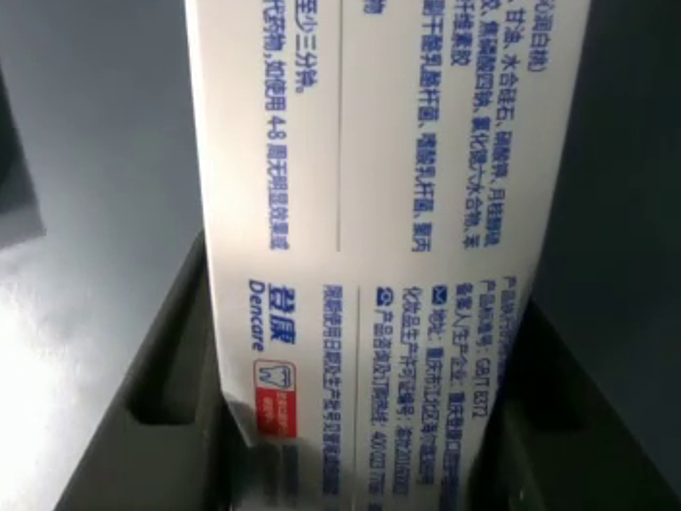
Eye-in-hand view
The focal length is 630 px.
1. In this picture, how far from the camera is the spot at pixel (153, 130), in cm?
19.3 cm
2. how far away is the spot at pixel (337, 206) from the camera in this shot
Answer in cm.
7.4 cm
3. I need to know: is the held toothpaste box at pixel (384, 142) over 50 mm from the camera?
Yes
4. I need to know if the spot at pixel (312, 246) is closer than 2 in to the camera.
No
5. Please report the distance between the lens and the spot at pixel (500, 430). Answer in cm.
8.9 cm
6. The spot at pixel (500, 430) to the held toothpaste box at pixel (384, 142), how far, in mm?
44 mm
